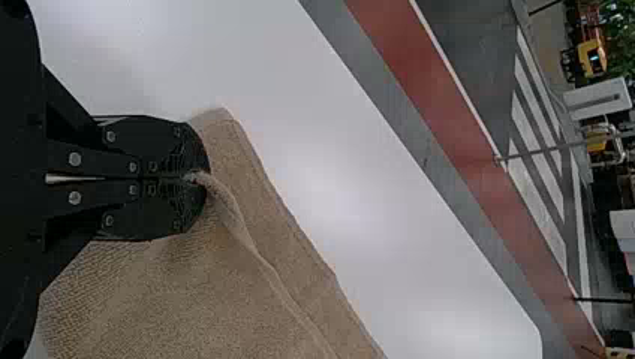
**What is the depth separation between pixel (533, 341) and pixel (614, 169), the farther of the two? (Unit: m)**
7.020 m

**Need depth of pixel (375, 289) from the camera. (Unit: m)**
0.379 m

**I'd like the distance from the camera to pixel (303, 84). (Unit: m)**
0.359 m

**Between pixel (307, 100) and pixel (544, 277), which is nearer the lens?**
Pixel (307, 100)

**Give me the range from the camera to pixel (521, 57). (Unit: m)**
5.081 m

